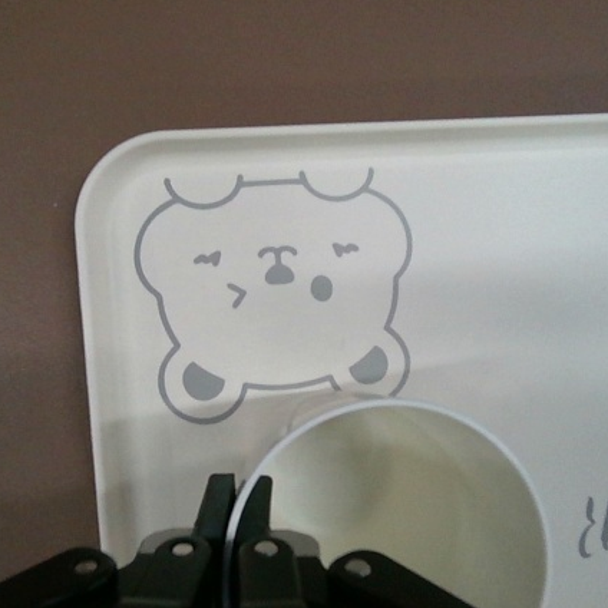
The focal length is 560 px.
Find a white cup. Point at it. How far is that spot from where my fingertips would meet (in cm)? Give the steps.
Where the fingertips would meet: at (237, 527), depth: about 16.4 cm
White cup: at (400, 479), depth: about 20.3 cm
Forward = object depth - fingertip depth = 20.3 - 16.4 = 3.9 cm
Right of the fingertips: about 5.7 cm
Down from the fingertips: about -0.3 cm
Total distance = sqrt(forward^2 + right^2 + down^2) = sqrt(3.9^2 + 5.7^2 + (-0.3)^2) = 6.9 cm
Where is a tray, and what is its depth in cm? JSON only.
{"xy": [518, 274], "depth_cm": 21.8}
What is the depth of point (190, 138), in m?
0.20
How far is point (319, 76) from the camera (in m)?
0.21
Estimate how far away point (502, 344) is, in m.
0.22
